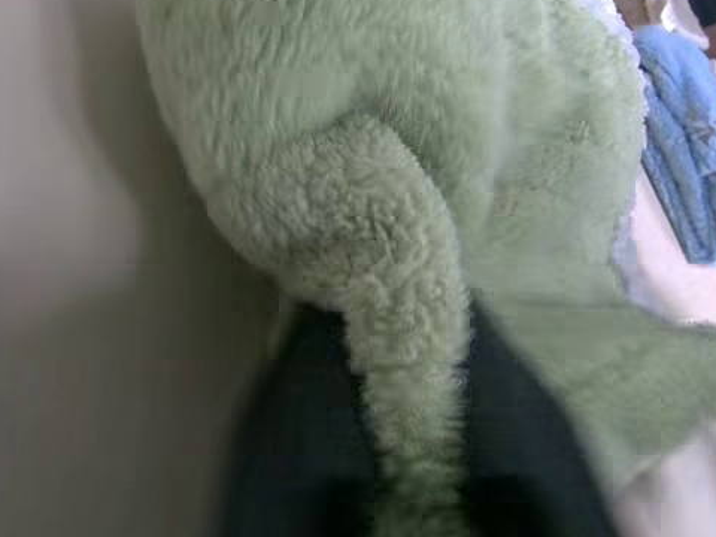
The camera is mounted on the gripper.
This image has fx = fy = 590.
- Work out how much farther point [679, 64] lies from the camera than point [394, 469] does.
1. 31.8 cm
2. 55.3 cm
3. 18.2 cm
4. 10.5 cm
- 1.
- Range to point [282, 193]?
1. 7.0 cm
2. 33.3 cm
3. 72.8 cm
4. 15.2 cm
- 1.
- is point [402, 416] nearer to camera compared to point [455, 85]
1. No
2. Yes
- 2.
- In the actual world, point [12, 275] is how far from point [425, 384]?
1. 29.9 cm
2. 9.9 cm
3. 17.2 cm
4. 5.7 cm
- 4.
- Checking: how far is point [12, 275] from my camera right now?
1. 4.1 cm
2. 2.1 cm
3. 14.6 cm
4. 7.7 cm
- 4.
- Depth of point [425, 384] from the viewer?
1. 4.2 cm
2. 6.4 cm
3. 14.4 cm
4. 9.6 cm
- 2.
